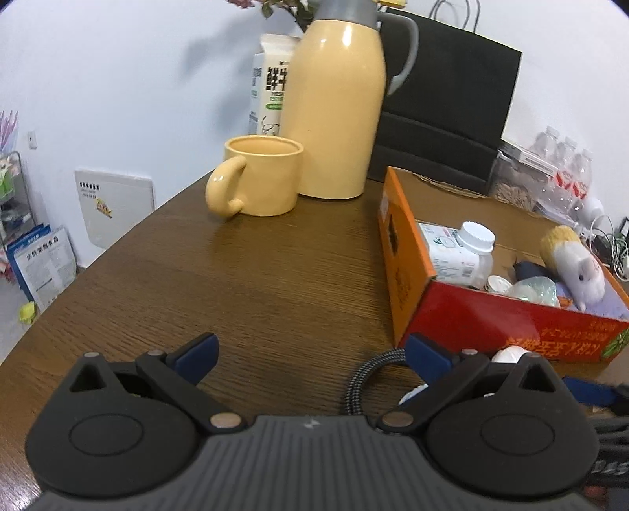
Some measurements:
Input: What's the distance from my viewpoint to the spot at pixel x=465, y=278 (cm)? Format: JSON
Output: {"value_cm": 25.3}
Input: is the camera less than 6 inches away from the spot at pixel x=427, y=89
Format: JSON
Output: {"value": false}
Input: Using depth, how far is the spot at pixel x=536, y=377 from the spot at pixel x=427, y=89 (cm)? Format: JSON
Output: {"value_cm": 47.9}
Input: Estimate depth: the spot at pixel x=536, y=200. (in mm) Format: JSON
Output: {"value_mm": 429}
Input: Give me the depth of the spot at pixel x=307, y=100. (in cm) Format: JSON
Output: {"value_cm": 32.2}
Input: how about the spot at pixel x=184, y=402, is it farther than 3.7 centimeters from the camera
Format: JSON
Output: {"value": true}
